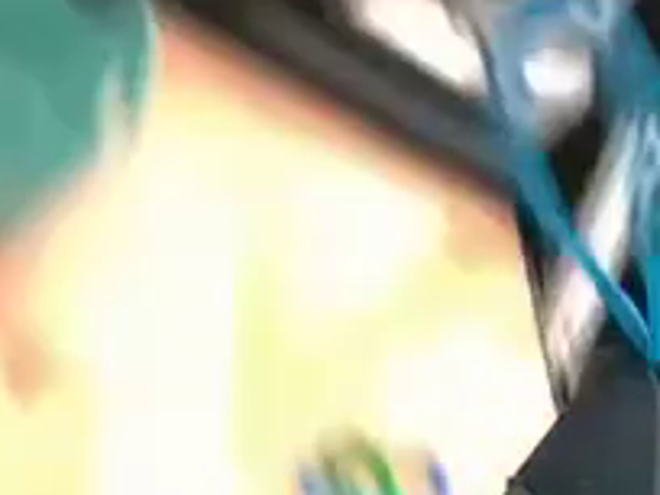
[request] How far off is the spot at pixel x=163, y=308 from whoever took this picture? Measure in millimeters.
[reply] It's about 406 mm away.
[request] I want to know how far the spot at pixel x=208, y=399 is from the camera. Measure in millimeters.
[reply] About 393 mm.
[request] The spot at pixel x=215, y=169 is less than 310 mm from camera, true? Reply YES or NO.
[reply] NO
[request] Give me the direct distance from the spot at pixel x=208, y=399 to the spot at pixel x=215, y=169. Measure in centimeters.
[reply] Just about 12 cm.
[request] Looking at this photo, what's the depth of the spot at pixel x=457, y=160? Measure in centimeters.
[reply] 59 cm, roughly.
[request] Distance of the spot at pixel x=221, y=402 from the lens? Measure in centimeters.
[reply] Roughly 40 cm from the viewpoint.
